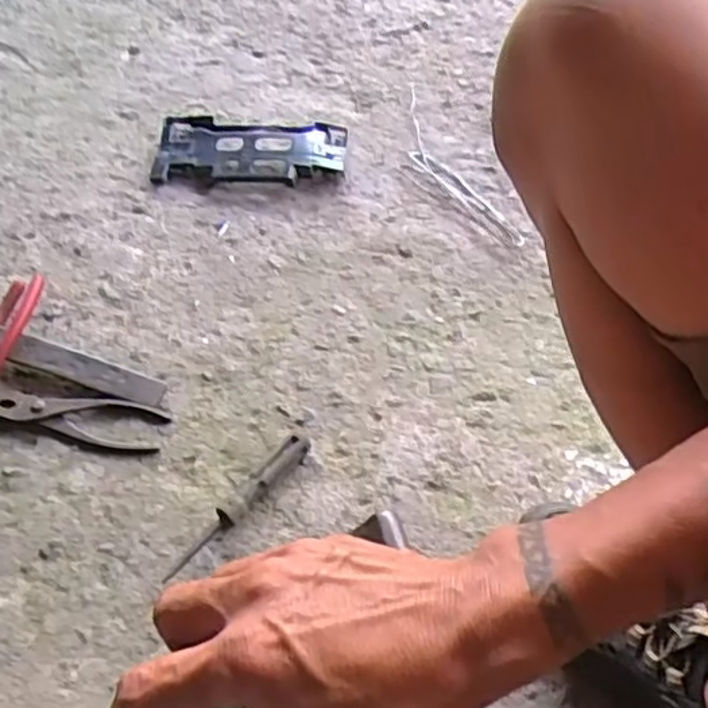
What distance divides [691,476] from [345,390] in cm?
43.9

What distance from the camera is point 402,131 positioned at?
2.940 feet

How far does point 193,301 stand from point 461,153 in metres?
0.349

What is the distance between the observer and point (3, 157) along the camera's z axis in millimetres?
886

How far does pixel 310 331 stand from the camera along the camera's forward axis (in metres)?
0.719

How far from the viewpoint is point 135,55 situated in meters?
1.003

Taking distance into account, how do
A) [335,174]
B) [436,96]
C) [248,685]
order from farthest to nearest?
[436,96], [335,174], [248,685]

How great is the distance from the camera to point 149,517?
1.978 ft

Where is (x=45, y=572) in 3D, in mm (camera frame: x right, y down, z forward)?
(-230, 163, 580)

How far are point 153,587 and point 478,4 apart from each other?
87.8cm

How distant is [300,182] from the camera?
827 millimetres

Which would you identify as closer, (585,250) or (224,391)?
(585,250)

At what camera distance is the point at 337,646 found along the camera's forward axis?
259 mm

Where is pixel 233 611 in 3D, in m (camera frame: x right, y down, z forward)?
(-0.044, 0.094, 0.282)

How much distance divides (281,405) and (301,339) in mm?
74

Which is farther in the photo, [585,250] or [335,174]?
[335,174]

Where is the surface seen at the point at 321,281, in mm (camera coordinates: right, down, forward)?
(-31, -70, 757)

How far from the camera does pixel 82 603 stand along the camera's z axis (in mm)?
563

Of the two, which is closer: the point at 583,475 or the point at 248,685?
the point at 248,685

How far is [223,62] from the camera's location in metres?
0.987

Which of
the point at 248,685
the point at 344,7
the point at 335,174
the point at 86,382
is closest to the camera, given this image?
the point at 248,685

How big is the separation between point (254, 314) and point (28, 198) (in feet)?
0.992

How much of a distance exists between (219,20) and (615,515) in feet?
3.181
